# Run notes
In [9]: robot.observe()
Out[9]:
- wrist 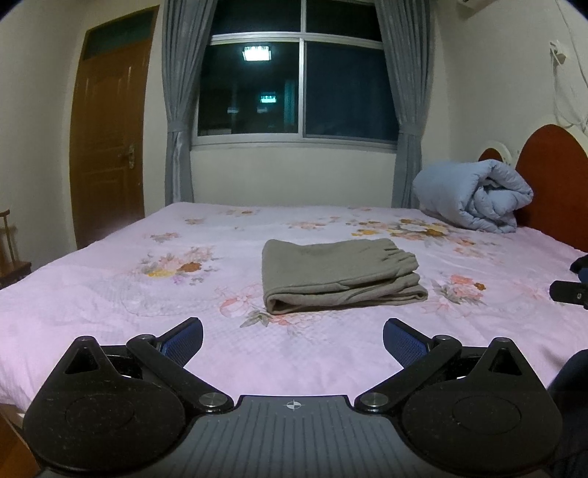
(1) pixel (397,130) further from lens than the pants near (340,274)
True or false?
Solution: true
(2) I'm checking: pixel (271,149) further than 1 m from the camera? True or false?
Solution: true
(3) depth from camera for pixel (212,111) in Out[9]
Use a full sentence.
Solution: The distance from the camera to pixel (212,111) in Out[9] is 1.826 m.
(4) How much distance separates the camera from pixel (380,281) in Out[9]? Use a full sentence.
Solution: The camera sees pixel (380,281) in Out[9] at a depth of 0.454 m.
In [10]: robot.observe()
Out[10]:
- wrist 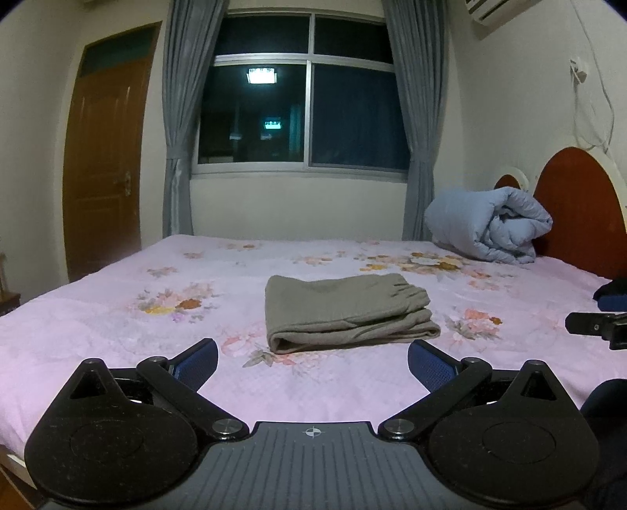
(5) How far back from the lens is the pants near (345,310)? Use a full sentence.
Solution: The pants near (345,310) sits 0.452 m from the camera.
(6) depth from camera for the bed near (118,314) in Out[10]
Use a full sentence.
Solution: The bed near (118,314) in Out[10] sits 0.490 m from the camera.
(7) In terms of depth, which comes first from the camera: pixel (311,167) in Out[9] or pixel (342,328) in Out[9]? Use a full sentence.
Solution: Looking at pixel (311,167) in Out[9] and pixel (342,328) in Out[9], what sits nearer the lens is pixel (342,328) in Out[9].
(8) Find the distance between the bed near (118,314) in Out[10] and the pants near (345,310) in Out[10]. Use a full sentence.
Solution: The bed near (118,314) in Out[10] and the pants near (345,310) in Out[10] are 0.446 m apart.
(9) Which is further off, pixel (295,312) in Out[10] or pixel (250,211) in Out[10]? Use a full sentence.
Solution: Looking at pixel (295,312) in Out[10] and pixel (250,211) in Out[10], the one further back is pixel (250,211) in Out[10].
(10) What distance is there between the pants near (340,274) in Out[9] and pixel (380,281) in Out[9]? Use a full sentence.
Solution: The real-world distance between the pants near (340,274) in Out[9] and pixel (380,281) in Out[9] is approximately 0.073 m.
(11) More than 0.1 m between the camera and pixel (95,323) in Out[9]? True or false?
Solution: true
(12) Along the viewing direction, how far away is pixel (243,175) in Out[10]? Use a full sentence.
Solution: The camera sees pixel (243,175) in Out[10] at a depth of 1.895 m.
